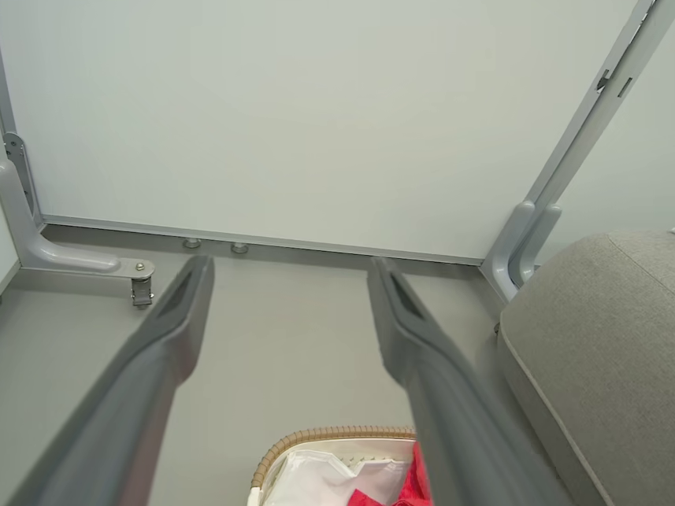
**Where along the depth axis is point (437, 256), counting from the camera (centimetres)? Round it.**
89

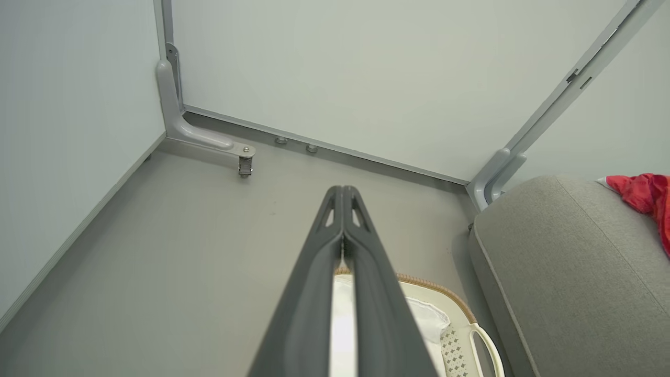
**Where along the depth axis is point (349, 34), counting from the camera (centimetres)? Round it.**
58

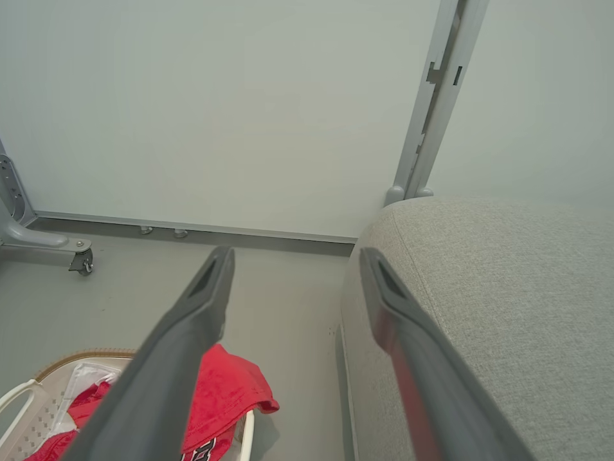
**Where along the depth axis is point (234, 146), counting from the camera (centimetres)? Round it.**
71

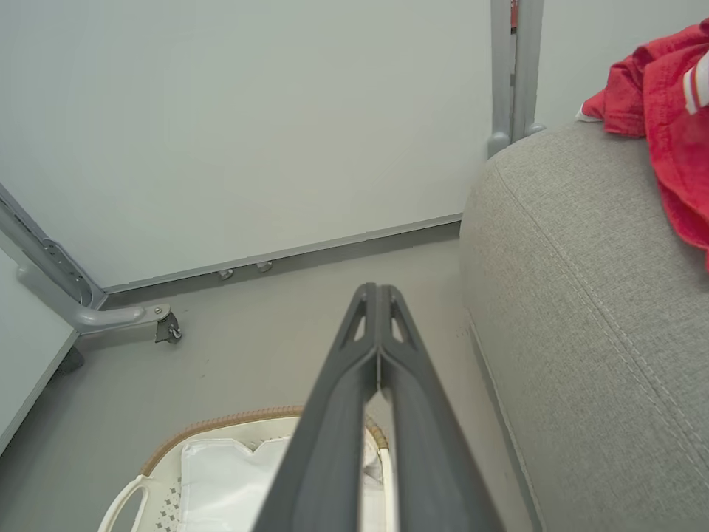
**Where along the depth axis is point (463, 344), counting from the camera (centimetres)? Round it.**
61

